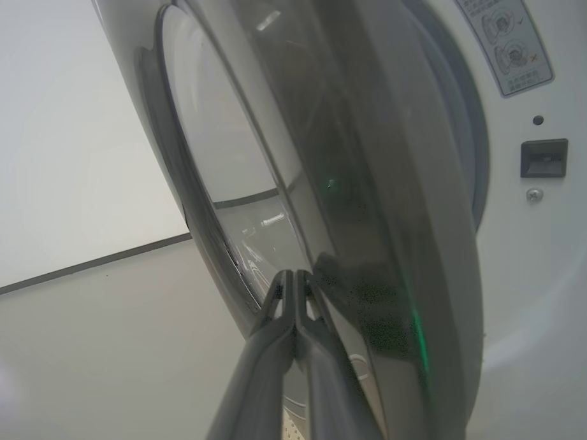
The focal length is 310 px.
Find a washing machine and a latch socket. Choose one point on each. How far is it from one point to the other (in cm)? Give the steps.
Washing machine: at (579, 255), depth ~ 18.6 cm
Latch socket: at (543, 158), depth ~ 17.9 cm
Offset across the image ~ 6.5 cm
Depth offset = 18.6 - 17.9 = 0.7 cm
Distance = sqrt(offset across the image**2 + depth offset**2) = sqrt(6.5**2 + 0.7**2) = 6.5 cm
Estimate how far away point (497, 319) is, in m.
0.250
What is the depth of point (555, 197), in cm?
18.3
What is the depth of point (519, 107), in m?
0.176
